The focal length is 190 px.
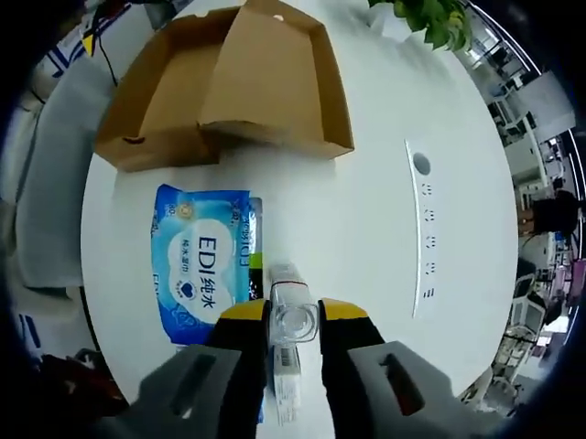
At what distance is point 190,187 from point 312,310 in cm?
20.2

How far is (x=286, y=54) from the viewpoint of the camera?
0.217m

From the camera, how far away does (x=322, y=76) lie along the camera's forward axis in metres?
0.233

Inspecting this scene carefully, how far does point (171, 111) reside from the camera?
0.221 metres

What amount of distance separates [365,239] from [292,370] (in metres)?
0.180

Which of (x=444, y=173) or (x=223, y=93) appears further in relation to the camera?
(x=444, y=173)

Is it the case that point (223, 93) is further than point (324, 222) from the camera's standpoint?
No

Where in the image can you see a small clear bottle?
(293, 315)

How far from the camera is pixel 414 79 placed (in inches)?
11.82

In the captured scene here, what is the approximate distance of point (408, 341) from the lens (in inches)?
8.79

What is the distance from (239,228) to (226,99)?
0.128m

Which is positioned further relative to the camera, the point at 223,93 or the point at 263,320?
the point at 223,93

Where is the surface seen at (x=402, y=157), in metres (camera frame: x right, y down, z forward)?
(0.170, -0.092, 0.258)

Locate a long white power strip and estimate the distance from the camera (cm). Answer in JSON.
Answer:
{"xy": [419, 233], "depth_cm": 24.6}

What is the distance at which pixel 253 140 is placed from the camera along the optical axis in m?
0.232

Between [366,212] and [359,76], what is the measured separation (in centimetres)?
25.9

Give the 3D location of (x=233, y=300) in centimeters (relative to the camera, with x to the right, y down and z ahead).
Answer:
(-6.0, 8.4, 17.2)

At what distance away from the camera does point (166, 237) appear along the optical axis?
0.556 ft

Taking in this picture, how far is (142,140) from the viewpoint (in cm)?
13.6
